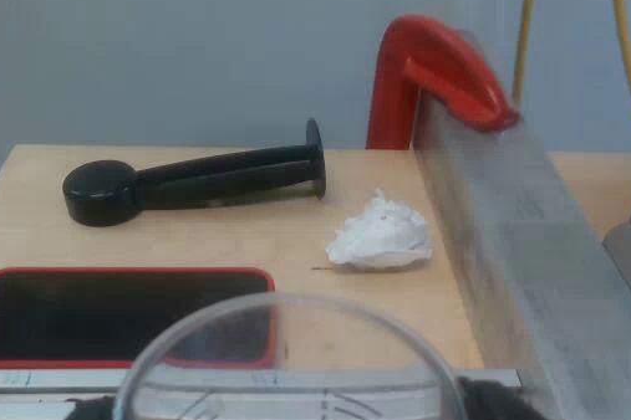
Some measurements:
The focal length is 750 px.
If a scanner read this picture from top to bottom, which of the grey bar or the red clamp would get scanned first?
Answer:
the red clamp
Cropping away the upper part of the picture bit by bit, which of the grey bar or the red clamp is the last to remain?
Answer:
the grey bar
If the crumpled white tissue and the grey bar are sorted by x with reverse=False, which ends up last, the crumpled white tissue or the grey bar?
Answer:
the grey bar
Is the claim 'the red clamp is not on the left side of the photo' correct?
Answer:
yes
Suppose the crumpled white tissue stays put and the grey bar is blown toward it. Would the grey bar drift to the right in the photo?
Answer:
no
